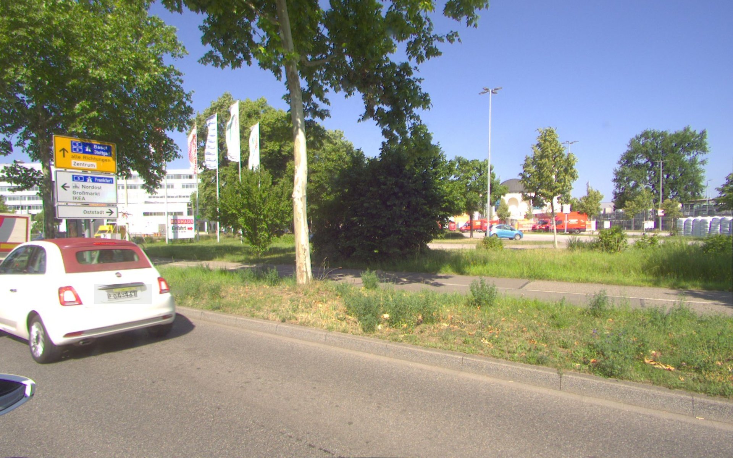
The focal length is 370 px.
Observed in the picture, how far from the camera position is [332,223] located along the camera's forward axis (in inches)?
649

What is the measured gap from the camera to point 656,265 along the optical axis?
34.9 feet

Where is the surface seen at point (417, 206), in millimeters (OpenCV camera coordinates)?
(1966, -1100, 14668)

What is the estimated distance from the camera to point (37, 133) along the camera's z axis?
16.0 m

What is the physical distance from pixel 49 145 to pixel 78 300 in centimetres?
1614

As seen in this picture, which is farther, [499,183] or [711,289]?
[499,183]

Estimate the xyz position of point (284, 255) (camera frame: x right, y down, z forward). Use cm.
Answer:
(-451, 104, 2062)

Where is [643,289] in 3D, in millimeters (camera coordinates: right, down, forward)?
(6964, 1288, 9436)

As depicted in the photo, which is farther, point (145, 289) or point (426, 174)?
point (426, 174)

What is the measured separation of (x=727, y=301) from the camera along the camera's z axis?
309 inches

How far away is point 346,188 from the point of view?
15500mm

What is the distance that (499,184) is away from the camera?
1451 inches

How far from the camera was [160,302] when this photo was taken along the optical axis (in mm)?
5157

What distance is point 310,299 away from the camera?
290 inches

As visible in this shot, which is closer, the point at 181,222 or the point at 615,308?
the point at 615,308

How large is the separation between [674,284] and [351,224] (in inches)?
448

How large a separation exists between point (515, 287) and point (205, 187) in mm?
56123

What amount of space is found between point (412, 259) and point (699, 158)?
96.2 metres

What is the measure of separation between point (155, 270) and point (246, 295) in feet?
9.58

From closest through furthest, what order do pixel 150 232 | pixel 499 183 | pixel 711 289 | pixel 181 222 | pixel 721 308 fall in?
pixel 721 308
pixel 711 289
pixel 181 222
pixel 499 183
pixel 150 232

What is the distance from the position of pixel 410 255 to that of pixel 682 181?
92737 mm

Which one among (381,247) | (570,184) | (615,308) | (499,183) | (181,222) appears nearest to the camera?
(615,308)

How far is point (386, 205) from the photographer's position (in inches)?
591
